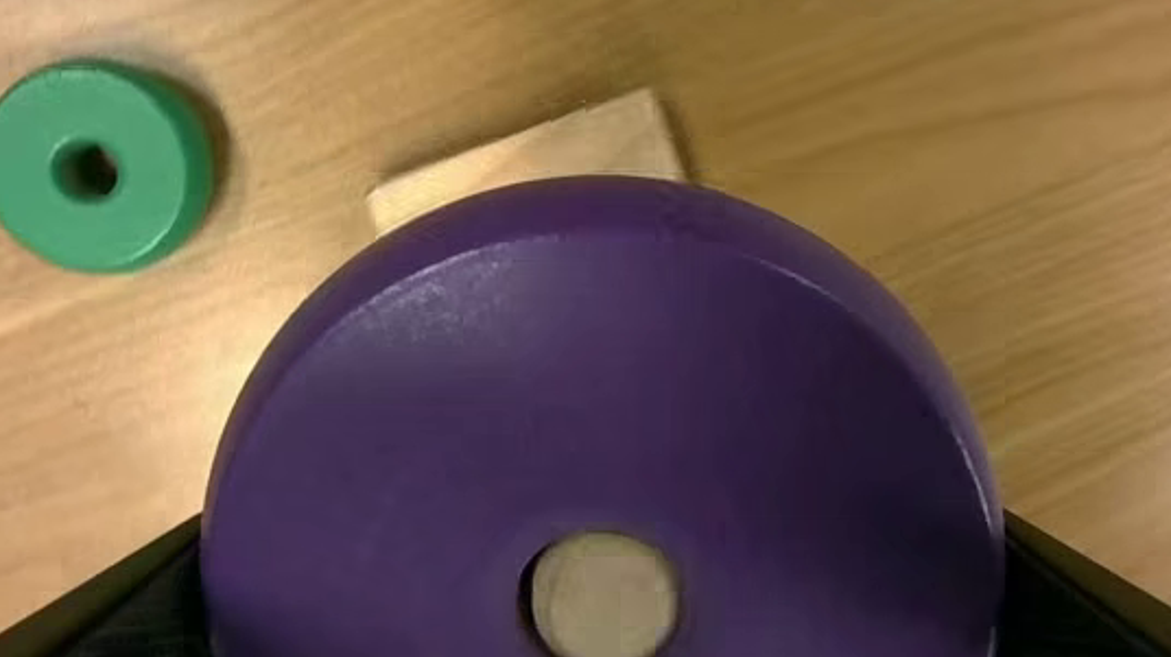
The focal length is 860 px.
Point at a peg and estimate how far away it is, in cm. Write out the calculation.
Position in the image: (606, 601)
Endpoints: (529, 601), (678, 601)
Span in pixels = 678 − 529 = 149 px
True span ≈ 1.3 cm
Depth = focal length × true span ÷ span in pixels = 860 × 1.3 ÷ 149 = 7.5 cm
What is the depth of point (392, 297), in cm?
6.9
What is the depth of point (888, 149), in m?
0.267
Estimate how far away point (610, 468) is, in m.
0.072
